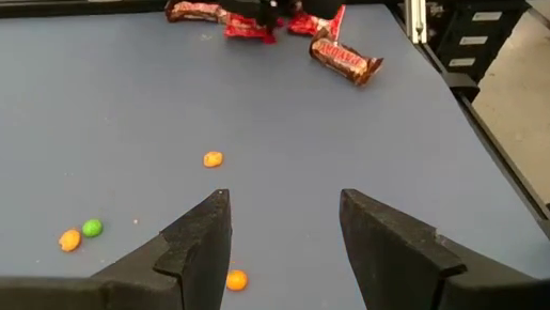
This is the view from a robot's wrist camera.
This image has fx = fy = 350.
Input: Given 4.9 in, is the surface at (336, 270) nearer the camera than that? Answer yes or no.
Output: no
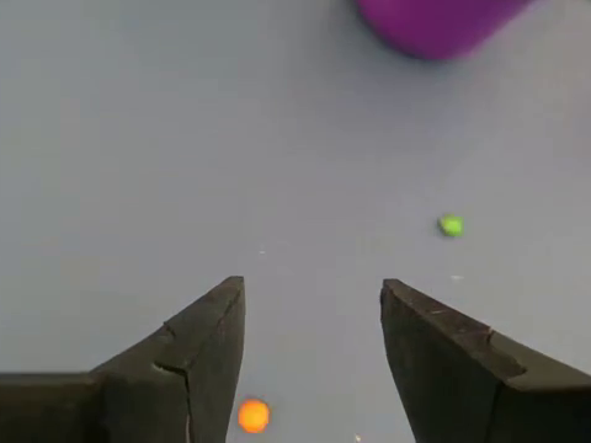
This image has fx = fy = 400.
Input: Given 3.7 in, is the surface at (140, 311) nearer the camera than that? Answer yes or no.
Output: no
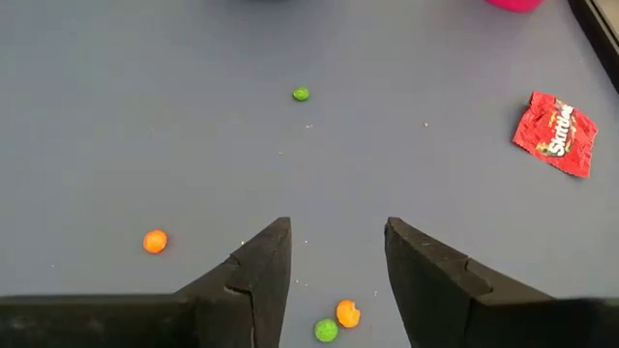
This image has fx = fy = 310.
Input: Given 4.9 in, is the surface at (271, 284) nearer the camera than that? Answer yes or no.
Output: yes
